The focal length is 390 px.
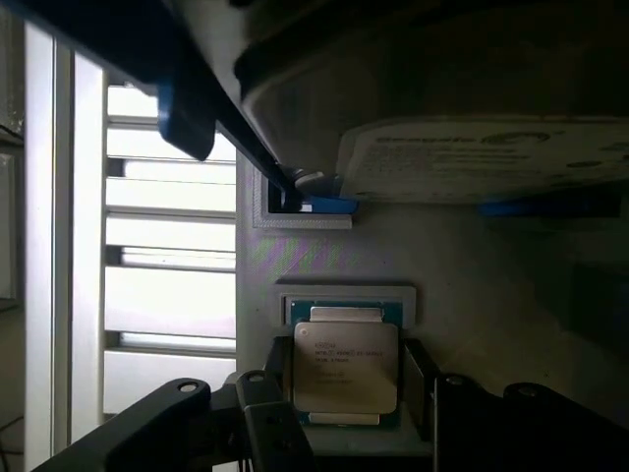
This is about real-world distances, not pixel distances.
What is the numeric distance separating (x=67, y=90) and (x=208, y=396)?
0.155 metres

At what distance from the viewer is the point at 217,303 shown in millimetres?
175

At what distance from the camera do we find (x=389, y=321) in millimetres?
156

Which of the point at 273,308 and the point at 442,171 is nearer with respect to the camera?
the point at 442,171

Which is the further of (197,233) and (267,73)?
(197,233)

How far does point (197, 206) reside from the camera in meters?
0.173

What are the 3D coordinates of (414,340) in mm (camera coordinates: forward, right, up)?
(150, 39, -39)

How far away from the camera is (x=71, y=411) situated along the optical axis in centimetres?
18.3

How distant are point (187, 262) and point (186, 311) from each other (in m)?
0.023

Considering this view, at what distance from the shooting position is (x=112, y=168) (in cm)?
17.4

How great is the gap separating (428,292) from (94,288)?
15.0cm

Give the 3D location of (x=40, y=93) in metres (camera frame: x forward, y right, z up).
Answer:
(0.169, -0.121, 0.065)

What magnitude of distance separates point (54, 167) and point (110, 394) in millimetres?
107

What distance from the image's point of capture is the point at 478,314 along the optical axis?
164mm

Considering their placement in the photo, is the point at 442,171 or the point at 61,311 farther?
the point at 61,311

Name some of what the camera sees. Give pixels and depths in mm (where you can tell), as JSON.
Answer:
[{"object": "hard drive", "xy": [472, 156]}, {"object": "cpu", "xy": [347, 367], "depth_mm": 153}, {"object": "grey holder", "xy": [346, 292], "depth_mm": 156}]

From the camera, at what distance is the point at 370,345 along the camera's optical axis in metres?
0.152

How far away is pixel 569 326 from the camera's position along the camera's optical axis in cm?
16.3
